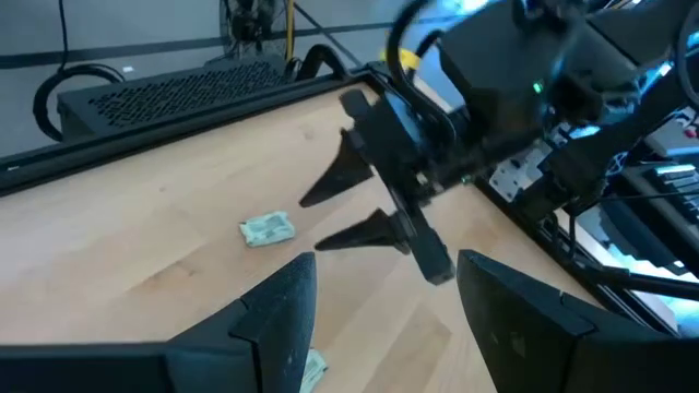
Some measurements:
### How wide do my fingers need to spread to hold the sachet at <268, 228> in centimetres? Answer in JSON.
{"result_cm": 3.2}

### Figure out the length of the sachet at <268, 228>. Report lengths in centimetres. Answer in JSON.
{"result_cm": 5.2}

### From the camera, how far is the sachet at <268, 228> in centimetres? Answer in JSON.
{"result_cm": 35.8}

